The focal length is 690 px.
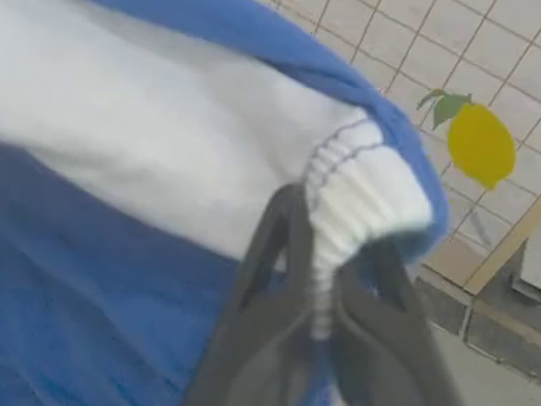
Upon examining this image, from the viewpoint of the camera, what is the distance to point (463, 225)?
30.60 inches

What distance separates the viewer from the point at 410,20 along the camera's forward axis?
66.0cm

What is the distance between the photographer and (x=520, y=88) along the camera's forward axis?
649 millimetres

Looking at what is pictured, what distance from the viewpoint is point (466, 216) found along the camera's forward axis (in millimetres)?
766

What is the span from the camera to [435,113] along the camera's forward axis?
70.9cm

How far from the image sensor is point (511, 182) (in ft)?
2.347
